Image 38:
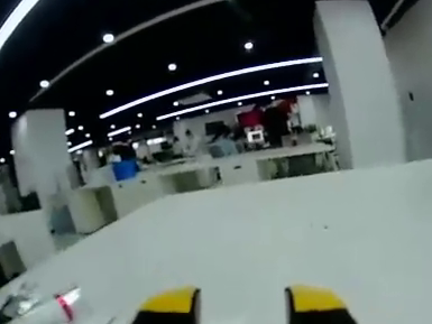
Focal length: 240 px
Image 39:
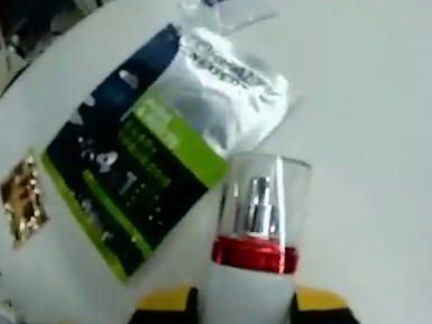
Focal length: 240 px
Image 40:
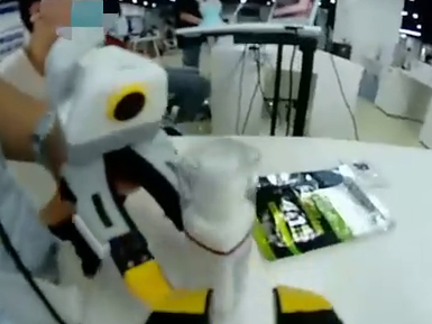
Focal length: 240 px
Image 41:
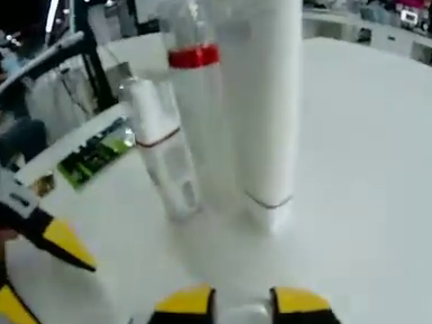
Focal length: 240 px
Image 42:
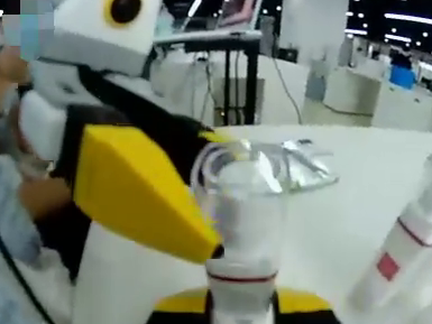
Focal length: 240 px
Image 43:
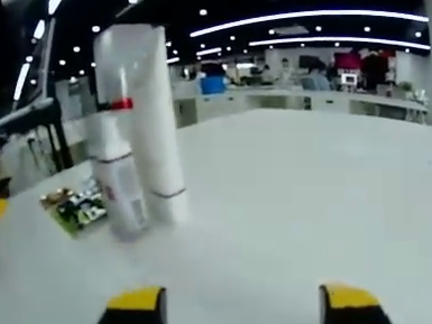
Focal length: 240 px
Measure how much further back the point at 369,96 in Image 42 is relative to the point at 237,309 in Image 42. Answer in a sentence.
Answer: How much farther the point at 369,96 in Image 42 is than the point at 237,309 in Image 42 from the camera: 278.2 cm.
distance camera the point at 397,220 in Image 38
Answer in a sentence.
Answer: The distance between the lens and the point at 397,220 in Image 38 is 37.5 cm.
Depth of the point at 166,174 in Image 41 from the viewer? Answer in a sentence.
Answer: Seen from the camera, the point at 166,174 in Image 41 lies at a depth of 16.5 cm.
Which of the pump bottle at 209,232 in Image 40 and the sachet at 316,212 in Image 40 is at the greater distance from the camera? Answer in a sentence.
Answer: In terms of distance to the camera, between the pump bottle at 209,232 in Image 40 and the sachet at 316,212 in Image 40 the larger belongs to the sachet.
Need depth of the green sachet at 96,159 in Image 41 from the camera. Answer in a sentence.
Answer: The picture puts the green sachet at 96,159 in Image 41 at a depth of 30.9 cm.
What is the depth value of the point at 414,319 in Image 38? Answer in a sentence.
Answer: The point at 414,319 in Image 38 has a depth from the camera of 13.5 cm.
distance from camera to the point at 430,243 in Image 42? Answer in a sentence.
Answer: From the look of it, the point at 430,243 in Image 42 is 7.8 cm from the camera.
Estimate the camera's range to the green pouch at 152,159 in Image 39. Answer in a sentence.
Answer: The distance from the camera to the green pouch at 152,159 in Image 39 comes out to 13.9 cm.
